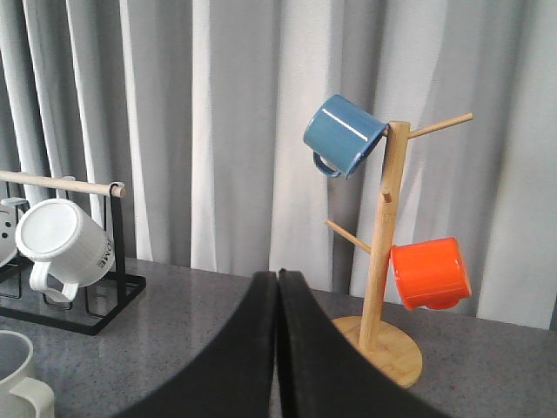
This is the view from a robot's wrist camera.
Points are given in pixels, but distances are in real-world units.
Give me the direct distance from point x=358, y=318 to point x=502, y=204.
~24.6 centimetres.
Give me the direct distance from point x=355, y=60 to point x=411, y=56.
~7.6 centimetres.
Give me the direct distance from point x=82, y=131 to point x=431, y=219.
~56.1 centimetres.
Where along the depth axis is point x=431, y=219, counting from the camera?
~60.4 centimetres.
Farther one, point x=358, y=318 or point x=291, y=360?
Point x=358, y=318.
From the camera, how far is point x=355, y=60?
~58.7 centimetres.
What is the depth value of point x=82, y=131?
~70.5 centimetres.
